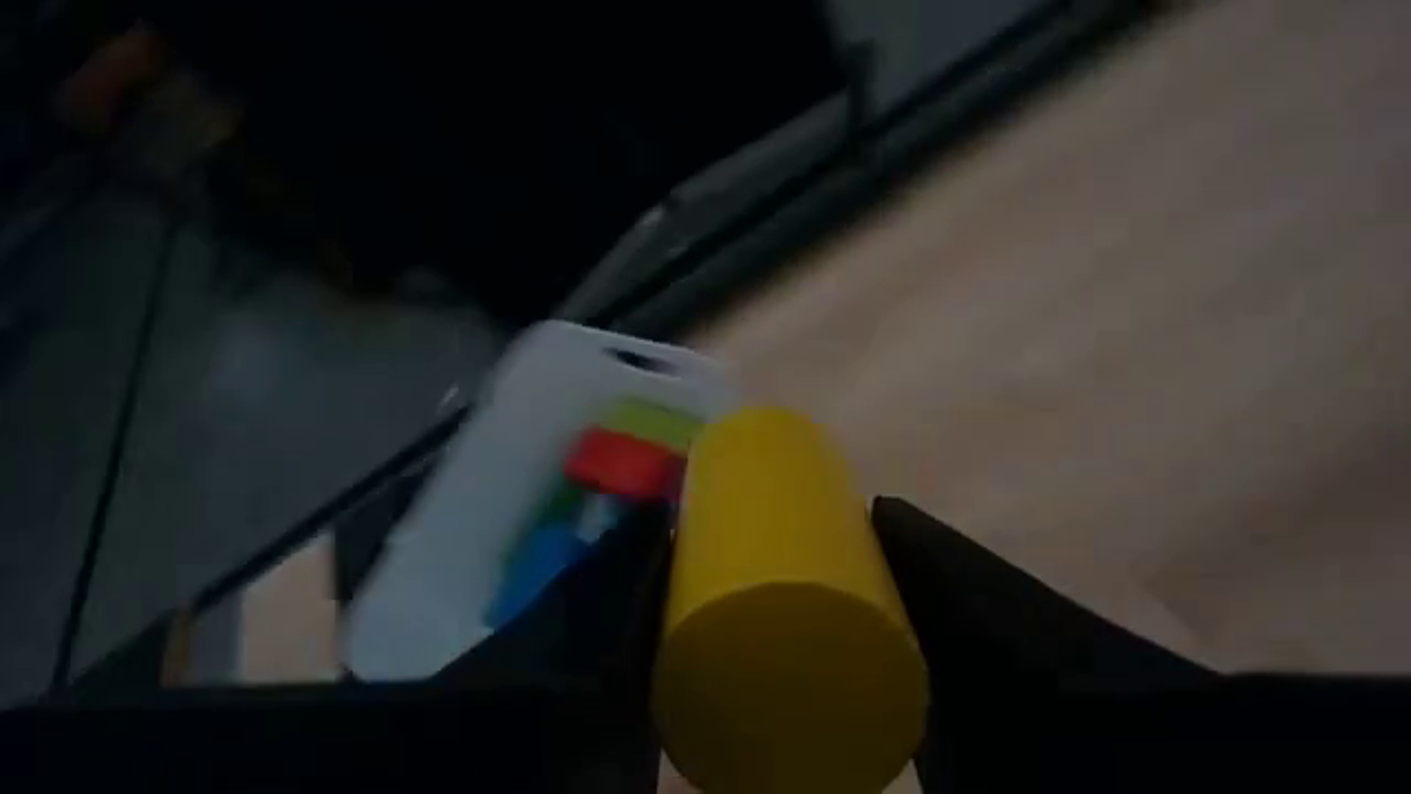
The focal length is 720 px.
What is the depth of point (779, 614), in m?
0.067
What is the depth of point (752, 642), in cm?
6.8
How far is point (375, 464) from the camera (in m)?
1.876
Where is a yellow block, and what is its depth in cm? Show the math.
Pixel: (790, 695)
Edge pixels: (669, 601), (898, 601)
Span in pixels = 898 - 669 = 229 px
Actual span ≈ 2.2 cm
Depth = focal length * actual span / span in pixels = 720 * 2.2 / 229 = 6.9 cm
